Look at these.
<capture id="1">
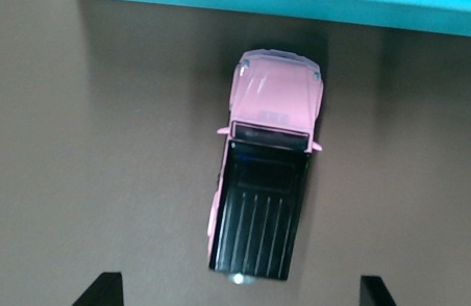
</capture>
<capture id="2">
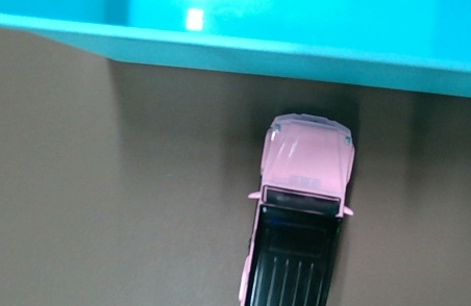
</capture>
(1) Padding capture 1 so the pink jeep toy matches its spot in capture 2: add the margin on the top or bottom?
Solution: Top.
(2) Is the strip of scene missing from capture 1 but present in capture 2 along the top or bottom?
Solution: Top.
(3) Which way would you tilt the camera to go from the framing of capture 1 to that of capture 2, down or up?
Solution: Up.
